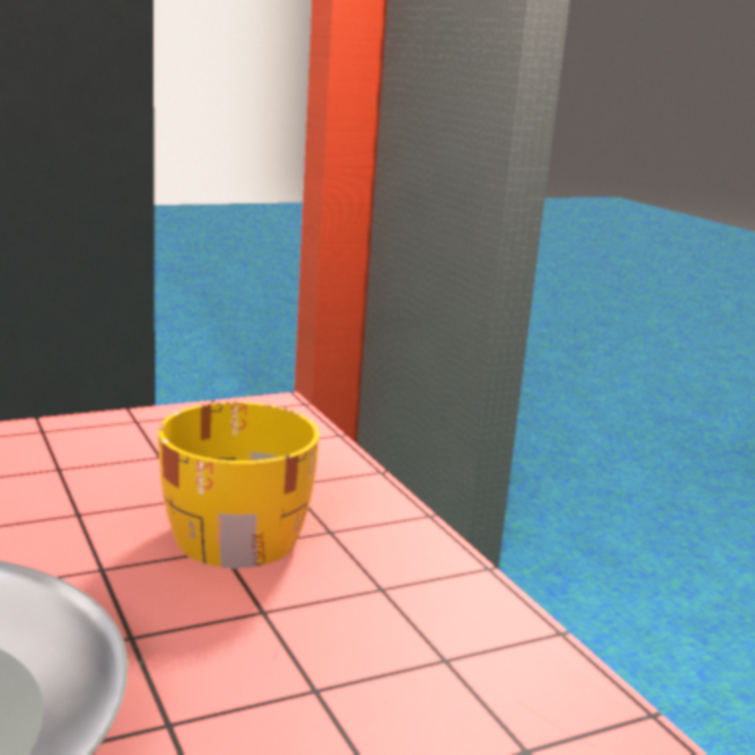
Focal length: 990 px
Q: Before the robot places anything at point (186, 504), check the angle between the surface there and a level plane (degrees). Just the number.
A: 84
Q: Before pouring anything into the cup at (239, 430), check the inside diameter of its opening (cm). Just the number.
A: 5.4
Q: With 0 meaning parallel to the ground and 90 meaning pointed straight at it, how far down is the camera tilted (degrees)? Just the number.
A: 19
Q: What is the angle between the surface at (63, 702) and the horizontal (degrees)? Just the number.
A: 22
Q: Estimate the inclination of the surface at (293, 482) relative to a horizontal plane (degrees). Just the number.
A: 87
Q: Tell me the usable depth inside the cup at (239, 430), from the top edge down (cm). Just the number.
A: 4.0
